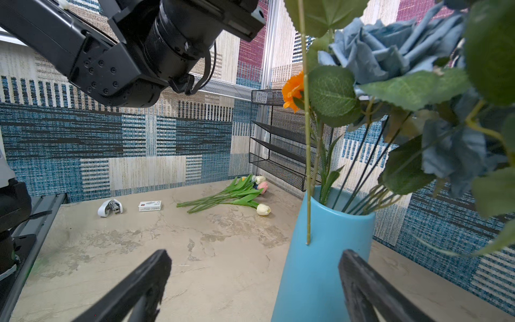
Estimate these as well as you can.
[INFO] sideways move to the blue vase at <310, 300>: right: 60 millimetres
[INFO] Vertical fingertip aim correction toward the blue vase at <310, 300> (wrist cam): down
[INFO] fingertip plane to the blue vase at <310, 300>: 46 millimetres
